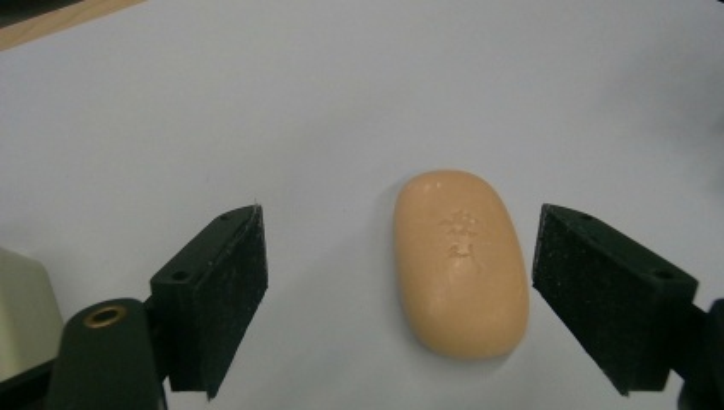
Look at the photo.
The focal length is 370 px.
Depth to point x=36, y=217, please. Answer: 19.5 cm
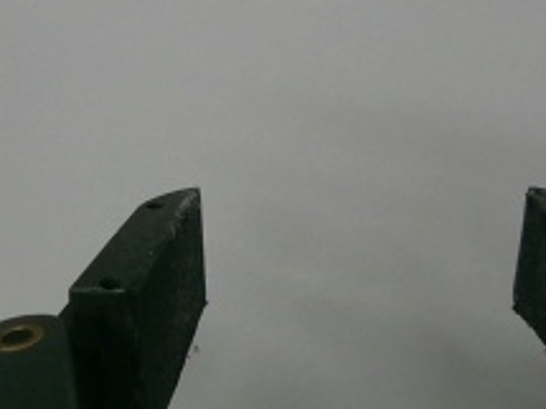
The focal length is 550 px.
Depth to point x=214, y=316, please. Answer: 13.0 cm
